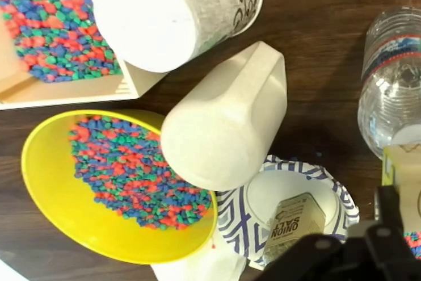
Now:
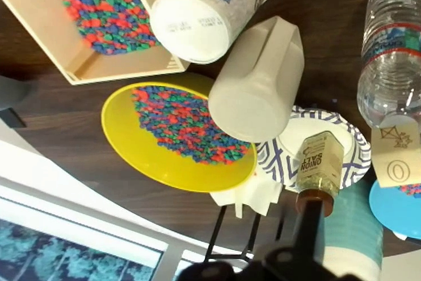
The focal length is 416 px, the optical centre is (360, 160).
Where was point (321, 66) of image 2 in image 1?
[307, 111]
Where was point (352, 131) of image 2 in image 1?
[339, 190]
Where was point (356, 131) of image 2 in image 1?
[343, 191]
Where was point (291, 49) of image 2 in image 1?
[272, 83]
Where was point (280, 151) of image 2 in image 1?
[247, 216]
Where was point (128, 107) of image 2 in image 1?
[62, 149]
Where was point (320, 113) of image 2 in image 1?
[301, 165]
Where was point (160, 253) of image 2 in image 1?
out of view
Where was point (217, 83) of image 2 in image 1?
[176, 107]
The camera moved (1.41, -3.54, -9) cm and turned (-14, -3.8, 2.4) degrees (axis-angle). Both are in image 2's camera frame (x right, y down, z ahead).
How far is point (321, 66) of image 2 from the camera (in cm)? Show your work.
In image 1: (307, 111)
Lens distortion: small
Corrected for the turn = (307, 111) rotated by (14, 3.8, -2.4) degrees = (328, 5)
Disparity in y = 5 - 66 = -61 px
Pixels from centre = 5 - 160 = -155 px
Depth = (focal length * move down - pixels from centre * move ahead) / disparity = (416 * (-3.54) - (-155) * (-9)) / (-61) = (-1472.64 - 1395) / (-61) = -2867.64 / (-61) = 47.0 cm
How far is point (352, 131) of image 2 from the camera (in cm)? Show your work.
In image 1: (339, 190)
Lens distortion: small
Corrected for the turn = (339, 190) rotated by (14, 3.8, -2.4) degrees = (366, 88)
Disparity in y = 88 - 131 = -43 px
Pixels from centre = 88 - 160 = -72 px
Depth = (focal length * move down - pixels from centre * move ahead) / disparity = (416 * (-3.54) - (-72) * (-9)) / (-43) = (-1472.64 - 648) / (-43) = -2120.64 / (-43) = 49.3 cm
